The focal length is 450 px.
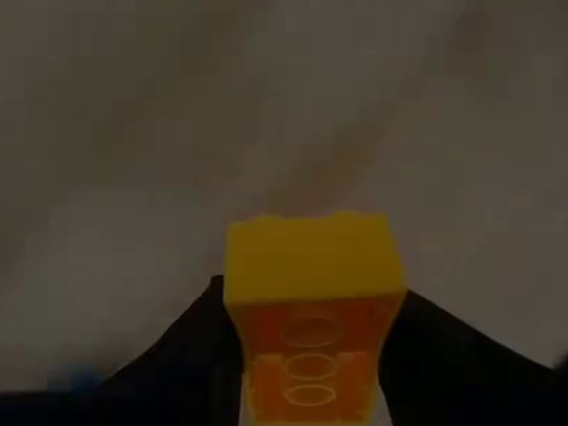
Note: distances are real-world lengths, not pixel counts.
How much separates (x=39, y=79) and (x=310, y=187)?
0.324 ft

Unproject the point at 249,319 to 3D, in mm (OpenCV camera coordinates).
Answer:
(-6, 19, 81)

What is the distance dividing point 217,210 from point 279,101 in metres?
0.04

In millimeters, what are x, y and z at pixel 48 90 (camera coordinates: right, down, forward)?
(-78, -41, 144)

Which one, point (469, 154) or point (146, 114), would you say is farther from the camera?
point (469, 154)

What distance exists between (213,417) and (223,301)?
19 millimetres

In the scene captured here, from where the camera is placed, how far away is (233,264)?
8.2 cm

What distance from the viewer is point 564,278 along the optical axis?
19.3cm

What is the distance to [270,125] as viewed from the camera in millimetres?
157

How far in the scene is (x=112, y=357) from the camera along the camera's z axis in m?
0.17

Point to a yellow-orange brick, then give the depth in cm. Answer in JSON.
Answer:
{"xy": [311, 309], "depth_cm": 8.0}

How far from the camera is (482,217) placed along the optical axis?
0.18 metres

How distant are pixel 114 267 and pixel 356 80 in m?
0.11

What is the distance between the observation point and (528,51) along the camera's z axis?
16.2 cm

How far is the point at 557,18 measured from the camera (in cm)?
16.0

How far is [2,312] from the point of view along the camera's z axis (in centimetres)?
16.3

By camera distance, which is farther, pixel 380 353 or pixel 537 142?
pixel 537 142

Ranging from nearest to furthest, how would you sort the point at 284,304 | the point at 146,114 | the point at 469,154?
the point at 284,304, the point at 146,114, the point at 469,154
